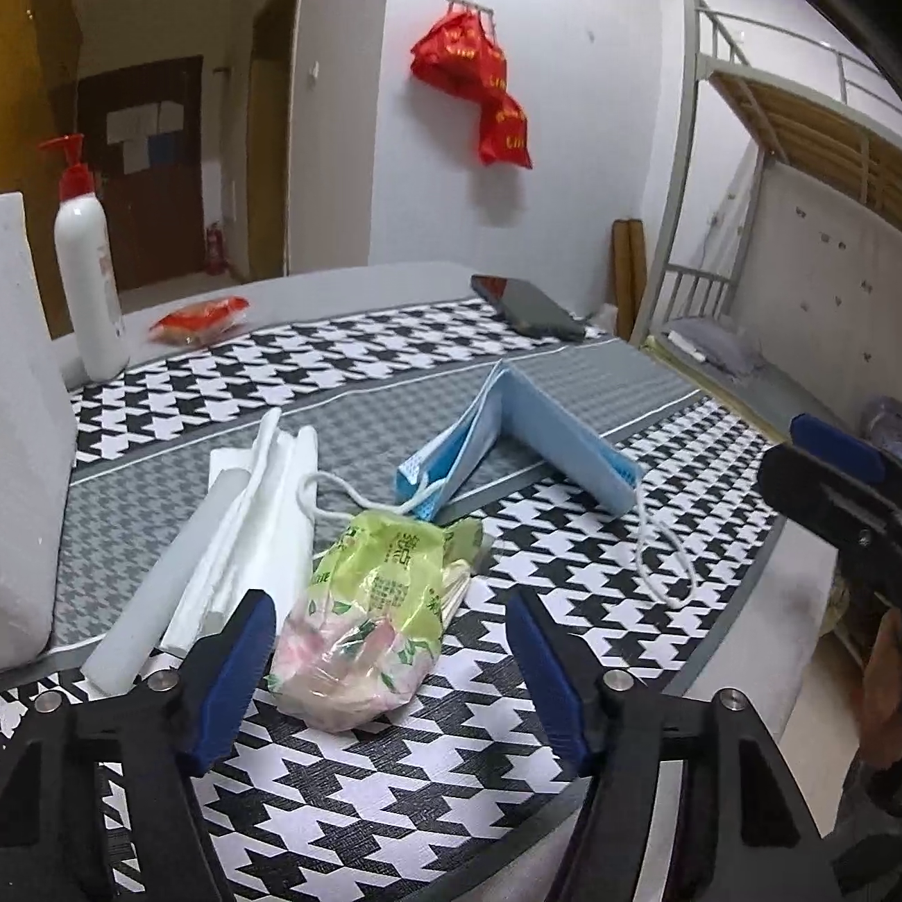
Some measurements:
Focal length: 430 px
Suppose a laser rangefinder on the camera measures both. Which reflection returns later, the green tissue pack or the blue mask? Answer: the blue mask
If the green tissue pack and the blue mask were swept leftward together in the camera's view, which of the blue mask or the green tissue pack would be at the back, liable to be bumped from behind? Answer: the blue mask
If the blue mask and the green tissue pack traded places in a tray, with the green tissue pack moving to where the blue mask is, which way in the image would the green tissue pack move, left or right? Answer: right
